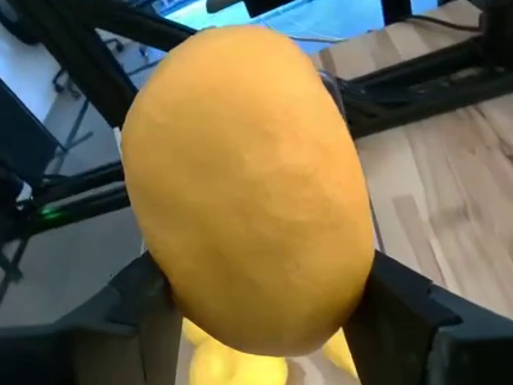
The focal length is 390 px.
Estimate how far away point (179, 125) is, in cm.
7.6
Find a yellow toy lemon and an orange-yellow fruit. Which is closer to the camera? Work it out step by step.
Yellow toy lemon: pixel (232, 376), depth ≈ 23.9 cm
Orange-yellow fruit: pixel (245, 185), depth ≈ 7.4 cm
Comparison: 7.4 < 23.9
Closer: orange-yellow fruit
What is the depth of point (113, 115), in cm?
37.6
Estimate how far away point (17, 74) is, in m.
2.991
